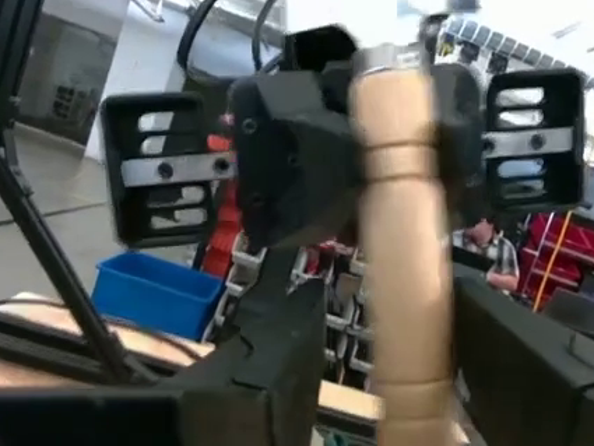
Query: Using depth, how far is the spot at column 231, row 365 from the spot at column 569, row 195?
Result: around 17.0cm
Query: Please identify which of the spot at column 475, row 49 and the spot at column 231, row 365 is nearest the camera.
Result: the spot at column 231, row 365
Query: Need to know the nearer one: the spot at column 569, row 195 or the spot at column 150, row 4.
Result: the spot at column 569, row 195
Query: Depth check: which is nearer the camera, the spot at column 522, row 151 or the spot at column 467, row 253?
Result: the spot at column 522, row 151
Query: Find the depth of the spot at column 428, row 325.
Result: around 9.0cm
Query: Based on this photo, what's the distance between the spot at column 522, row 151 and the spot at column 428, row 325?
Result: around 11.4cm
